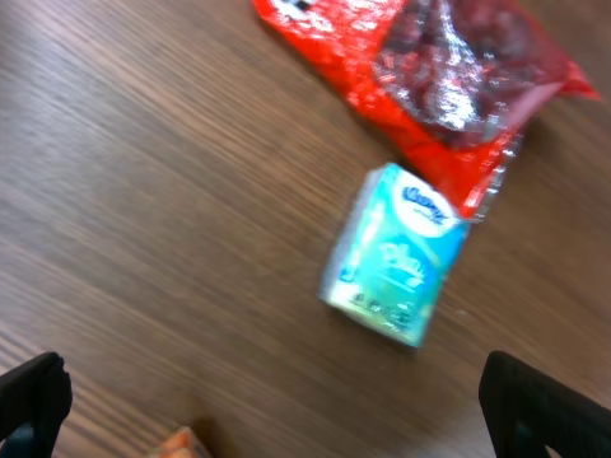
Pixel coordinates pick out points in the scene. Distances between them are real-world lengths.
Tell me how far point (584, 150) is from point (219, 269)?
0.231m

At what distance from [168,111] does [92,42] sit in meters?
0.048

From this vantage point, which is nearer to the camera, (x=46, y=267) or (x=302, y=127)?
(x=46, y=267)

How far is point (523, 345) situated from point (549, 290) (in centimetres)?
3.6

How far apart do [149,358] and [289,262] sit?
0.081 metres

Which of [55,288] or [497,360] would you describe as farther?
[55,288]

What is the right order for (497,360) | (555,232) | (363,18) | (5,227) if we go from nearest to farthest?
(497,360) < (5,227) < (363,18) < (555,232)

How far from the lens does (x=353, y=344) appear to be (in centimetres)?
21.7

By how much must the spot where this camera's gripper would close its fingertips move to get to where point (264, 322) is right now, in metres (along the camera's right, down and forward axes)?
(-0.013, 0.013, 0.110)

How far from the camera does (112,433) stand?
18.4cm

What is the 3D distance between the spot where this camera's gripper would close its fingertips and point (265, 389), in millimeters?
119

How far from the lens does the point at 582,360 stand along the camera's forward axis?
254 millimetres

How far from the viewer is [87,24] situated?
190 millimetres

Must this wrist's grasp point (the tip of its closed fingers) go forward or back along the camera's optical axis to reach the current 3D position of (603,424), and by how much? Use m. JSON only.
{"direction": "back", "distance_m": 0.029}

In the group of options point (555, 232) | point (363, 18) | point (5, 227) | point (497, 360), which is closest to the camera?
point (497, 360)

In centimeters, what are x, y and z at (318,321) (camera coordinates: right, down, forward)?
(0.6, 4.7, 21.3)

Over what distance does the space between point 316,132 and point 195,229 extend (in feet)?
0.263

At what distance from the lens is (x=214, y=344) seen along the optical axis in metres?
0.198

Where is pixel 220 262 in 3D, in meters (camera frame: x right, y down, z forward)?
(-0.042, 0.017, 0.201)

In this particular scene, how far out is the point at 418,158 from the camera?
20.6cm

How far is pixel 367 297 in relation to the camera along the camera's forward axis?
18.9cm

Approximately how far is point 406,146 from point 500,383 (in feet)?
0.454

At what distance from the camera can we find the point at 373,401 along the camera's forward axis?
21.8 cm

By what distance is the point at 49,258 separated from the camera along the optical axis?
0.593ft

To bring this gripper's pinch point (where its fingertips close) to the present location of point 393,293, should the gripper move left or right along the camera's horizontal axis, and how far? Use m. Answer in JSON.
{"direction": "right", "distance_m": 0.048}

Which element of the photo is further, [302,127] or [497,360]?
[302,127]

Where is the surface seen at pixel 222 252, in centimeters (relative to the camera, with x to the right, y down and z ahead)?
(-4.1, 1.2, 20.2)
